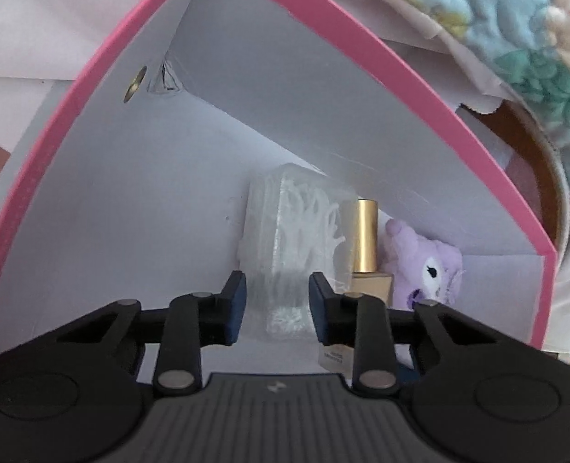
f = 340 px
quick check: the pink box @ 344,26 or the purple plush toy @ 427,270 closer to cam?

the pink box

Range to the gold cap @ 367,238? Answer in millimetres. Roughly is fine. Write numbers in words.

two hundred one millimetres

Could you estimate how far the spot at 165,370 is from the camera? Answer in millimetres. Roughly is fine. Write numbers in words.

sixty-five millimetres

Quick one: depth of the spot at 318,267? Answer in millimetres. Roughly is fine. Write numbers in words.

one hundred seventy-seven millimetres

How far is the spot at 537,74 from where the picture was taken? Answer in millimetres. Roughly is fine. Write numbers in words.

one hundred twenty-three millimetres

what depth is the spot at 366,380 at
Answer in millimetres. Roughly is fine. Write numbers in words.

sixty-three millimetres

